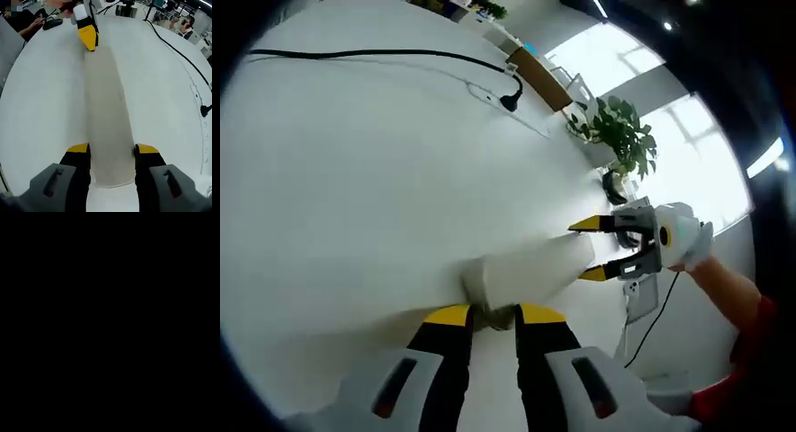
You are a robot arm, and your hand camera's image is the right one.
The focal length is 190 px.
Question: how much further is the cutlery case near x=526, y=270 than the white table near x=373, y=171 from the cam
In cm, please. Answer in JSON.
Answer: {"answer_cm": 3.3}

Question: how much further is pixel x=528, y=63 than pixel x=483, y=365 from the cam
In cm, please. Answer in JSON.
Answer: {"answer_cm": 41.4}

Question: how much further is the potted plant near x=623, y=135 than pixel x=546, y=233 from the cam
In cm, please. Answer in JSON.
Answer: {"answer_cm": 40.4}

Question: how much further is pixel x=588, y=77 than pixel x=374, y=335 from the cam
In cm, please. Answer in JSON.
Answer: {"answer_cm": 240.9}

